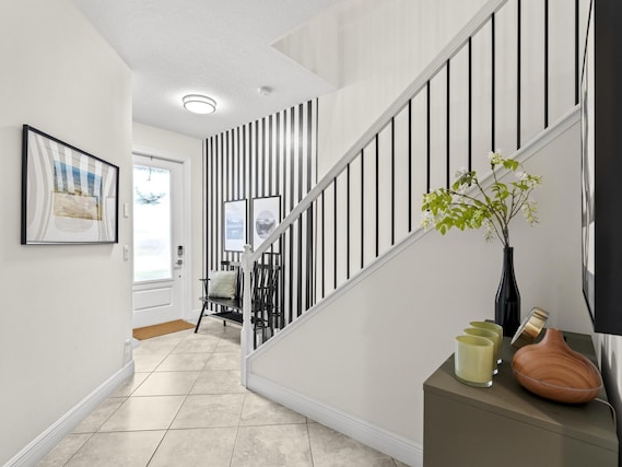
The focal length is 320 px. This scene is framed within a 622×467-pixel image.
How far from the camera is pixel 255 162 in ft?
14.0

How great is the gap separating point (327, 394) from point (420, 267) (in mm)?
1098

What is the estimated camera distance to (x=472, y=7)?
2.45 meters

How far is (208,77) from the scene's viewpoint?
2.99 m

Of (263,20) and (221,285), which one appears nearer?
(263,20)

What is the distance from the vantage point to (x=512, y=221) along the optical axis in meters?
1.46

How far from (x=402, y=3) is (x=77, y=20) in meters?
2.53

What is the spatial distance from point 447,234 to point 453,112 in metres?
1.38

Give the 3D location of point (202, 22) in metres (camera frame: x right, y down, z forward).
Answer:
(-0.76, -1.48, 2.25)

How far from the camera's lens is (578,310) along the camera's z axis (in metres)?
1.35

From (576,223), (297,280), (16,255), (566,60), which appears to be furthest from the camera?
(297,280)

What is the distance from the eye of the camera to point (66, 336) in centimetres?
206

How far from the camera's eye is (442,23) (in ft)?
8.55

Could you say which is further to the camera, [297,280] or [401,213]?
[297,280]

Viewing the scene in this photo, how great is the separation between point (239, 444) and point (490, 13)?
2.68 metres

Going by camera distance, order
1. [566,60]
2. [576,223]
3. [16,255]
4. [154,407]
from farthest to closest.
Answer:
[154,407], [566,60], [16,255], [576,223]

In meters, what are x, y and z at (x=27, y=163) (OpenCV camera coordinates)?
(-1.52, -0.37, 1.71)

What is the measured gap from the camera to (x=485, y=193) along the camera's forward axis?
1.52 m

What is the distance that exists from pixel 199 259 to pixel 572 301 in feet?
14.8

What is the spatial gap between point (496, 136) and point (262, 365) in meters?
2.45

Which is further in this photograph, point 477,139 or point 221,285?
point 221,285

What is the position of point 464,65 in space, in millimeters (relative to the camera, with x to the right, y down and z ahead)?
(1151, -1266, 2424)

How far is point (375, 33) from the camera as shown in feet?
9.94
